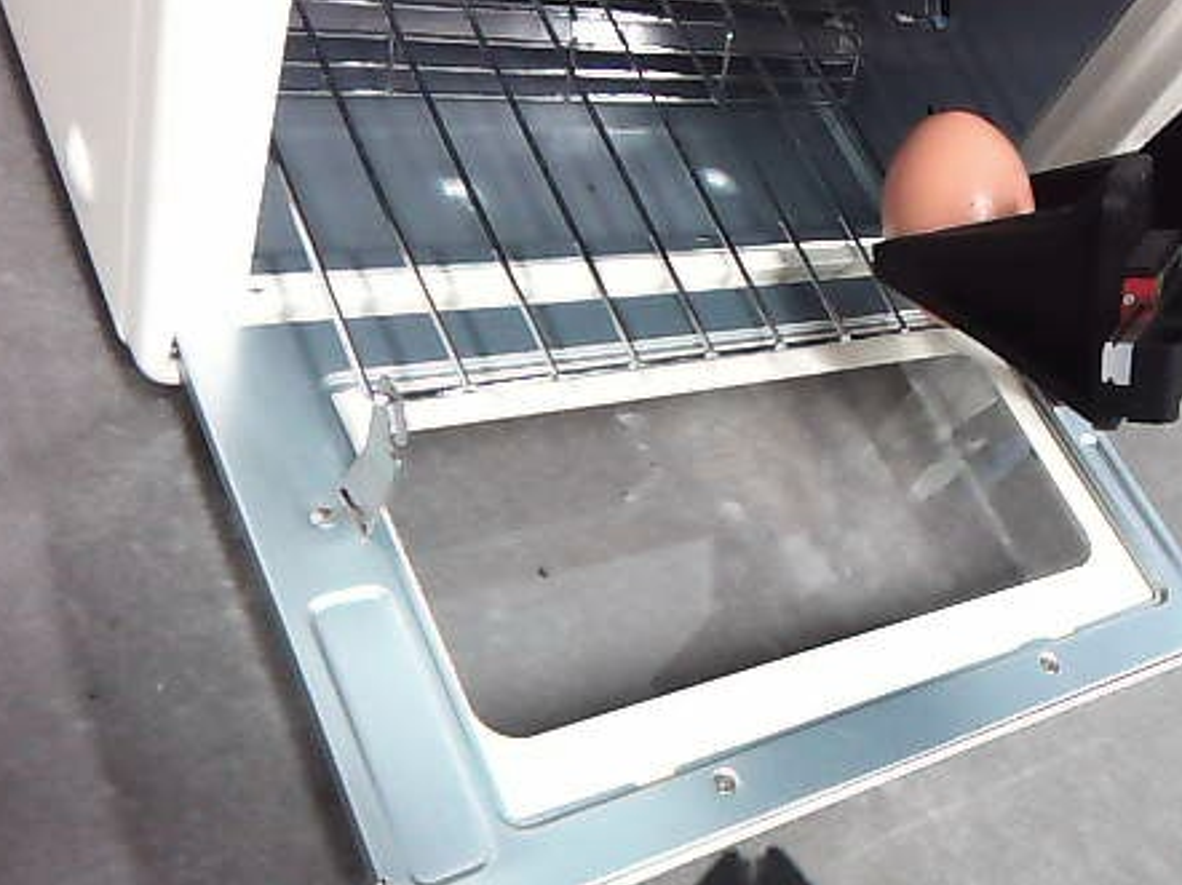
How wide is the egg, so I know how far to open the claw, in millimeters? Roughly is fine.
42
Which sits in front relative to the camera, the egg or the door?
door
